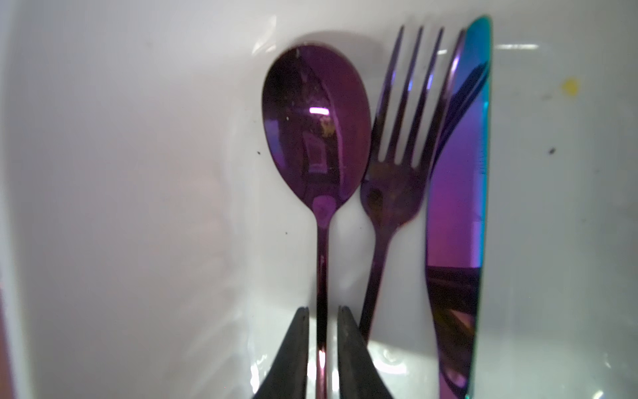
Check whether the distance from the camera to the surface at 476,69 exceeds 30 mm. Write 1 for yes and 0 for no.
1
What's the distance between the surface at 527,352 and the surface at 260,237, in mm?
about 107 mm
Could you estimate how far the surface at 464,242 is from the camera, in mm?
about 75 mm
distance camera the surface at 260,237
(Unit: mm)
about 100 mm
